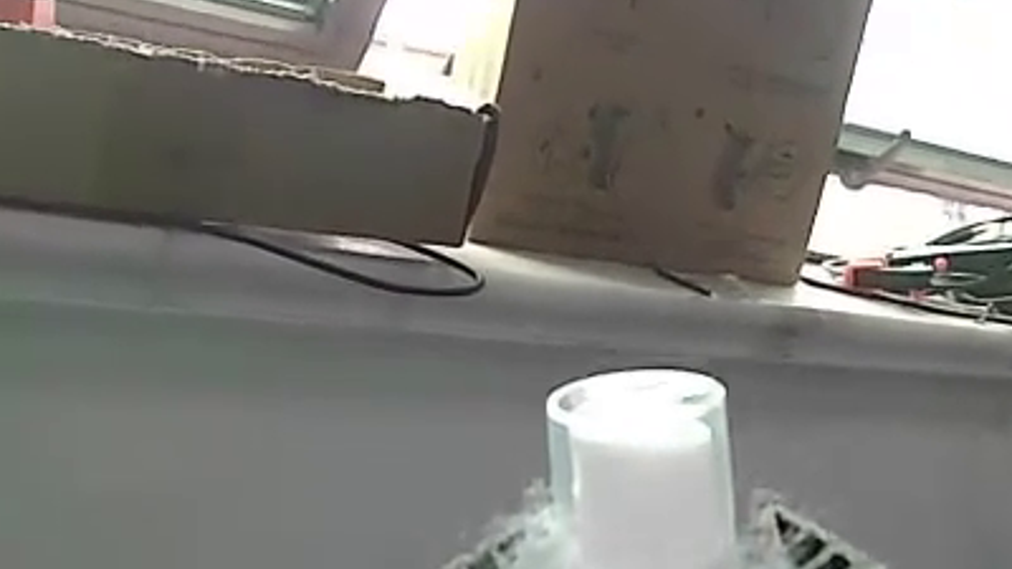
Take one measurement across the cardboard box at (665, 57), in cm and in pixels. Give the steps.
Actual span ≈ 18.6 cm
Edge pixels: (489, 12), (844, 103)
Span in the image = √((844 - 489)² + (103 - 12)²) = 366 px
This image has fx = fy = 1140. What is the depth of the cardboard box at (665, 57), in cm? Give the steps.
Distance = focal length × actual span / span in the image = 1140 × 18.6 / 366 = 57.9 cm
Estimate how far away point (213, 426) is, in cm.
42.6
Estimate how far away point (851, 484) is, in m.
0.619
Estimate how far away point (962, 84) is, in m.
1.305
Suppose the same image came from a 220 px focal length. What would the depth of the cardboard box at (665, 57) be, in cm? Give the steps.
Distance = focal length × actual span / span in the image = 220 × 18.6 / 366 = 11.2 cm
